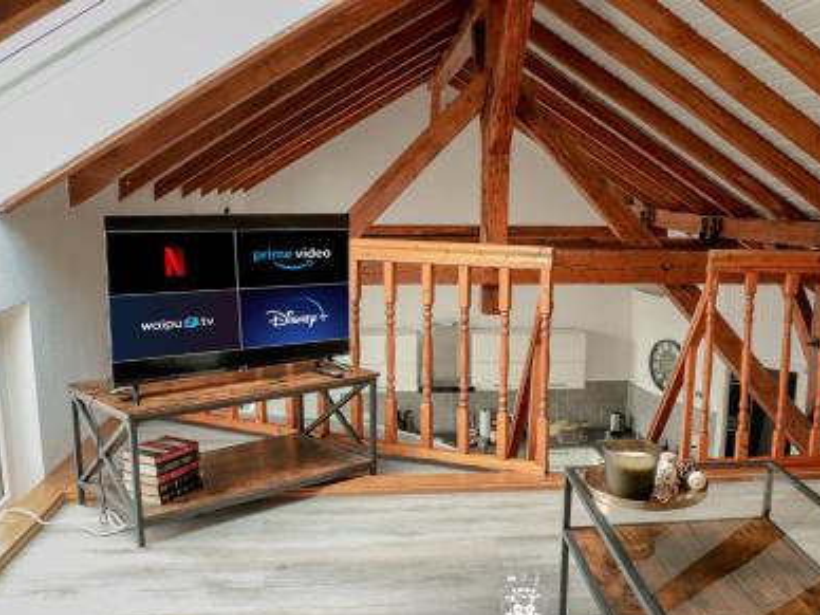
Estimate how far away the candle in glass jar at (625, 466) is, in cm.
223.6
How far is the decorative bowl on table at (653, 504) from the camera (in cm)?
225.2
